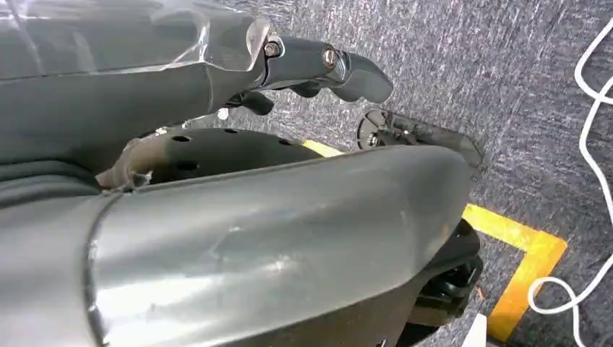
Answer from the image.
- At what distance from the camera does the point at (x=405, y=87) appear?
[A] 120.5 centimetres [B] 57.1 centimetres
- [B] 57.1 centimetres
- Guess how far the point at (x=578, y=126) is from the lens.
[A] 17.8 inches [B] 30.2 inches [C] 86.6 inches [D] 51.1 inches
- [A] 17.8 inches
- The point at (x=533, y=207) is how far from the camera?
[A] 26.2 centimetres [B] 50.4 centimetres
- [B] 50.4 centimetres
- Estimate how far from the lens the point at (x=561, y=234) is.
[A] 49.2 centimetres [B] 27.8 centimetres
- [A] 49.2 centimetres
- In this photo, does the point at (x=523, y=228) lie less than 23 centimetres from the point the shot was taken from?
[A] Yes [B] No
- [B] No
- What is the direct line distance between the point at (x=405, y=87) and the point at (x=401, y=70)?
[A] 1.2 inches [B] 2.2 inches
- [A] 1.2 inches
